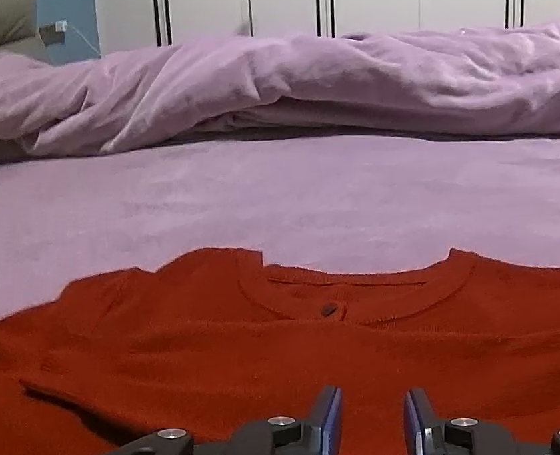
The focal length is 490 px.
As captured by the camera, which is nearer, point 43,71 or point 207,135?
point 207,135

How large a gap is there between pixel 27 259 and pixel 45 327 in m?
0.182

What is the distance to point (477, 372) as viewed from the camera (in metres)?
0.257

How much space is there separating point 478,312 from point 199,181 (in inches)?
17.88

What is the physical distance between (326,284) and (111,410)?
187 mm

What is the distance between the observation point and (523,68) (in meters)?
0.747

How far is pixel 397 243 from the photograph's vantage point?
1.409 ft

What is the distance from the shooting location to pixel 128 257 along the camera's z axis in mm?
486

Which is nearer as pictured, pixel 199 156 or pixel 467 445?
pixel 467 445

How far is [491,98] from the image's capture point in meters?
0.712

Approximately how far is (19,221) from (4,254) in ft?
0.383

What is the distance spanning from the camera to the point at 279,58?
82.2 centimetres

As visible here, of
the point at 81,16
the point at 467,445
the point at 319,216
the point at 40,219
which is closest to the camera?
the point at 467,445

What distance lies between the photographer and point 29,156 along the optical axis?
3.369ft

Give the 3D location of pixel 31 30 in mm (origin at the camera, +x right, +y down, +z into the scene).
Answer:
(-1038, -810, 1740)

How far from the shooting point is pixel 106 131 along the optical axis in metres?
0.934

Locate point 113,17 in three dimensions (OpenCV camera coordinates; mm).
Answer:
(-906, -1100, 2348)

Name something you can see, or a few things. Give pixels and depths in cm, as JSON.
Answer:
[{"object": "red sweater", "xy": [365, 351], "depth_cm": 28.9}, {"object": "rolled purple duvet", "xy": [332, 91], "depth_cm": 78.7}, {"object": "purple bedcover", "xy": [365, 184], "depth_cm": 57.7}]
